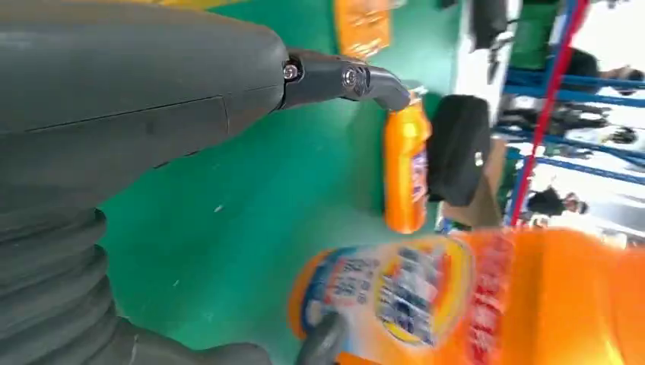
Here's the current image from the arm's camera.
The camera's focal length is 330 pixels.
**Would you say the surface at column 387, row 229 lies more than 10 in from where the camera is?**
yes

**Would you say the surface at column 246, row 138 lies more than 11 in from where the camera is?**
yes

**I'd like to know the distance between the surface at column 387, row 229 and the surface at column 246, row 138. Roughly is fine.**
about 45 cm

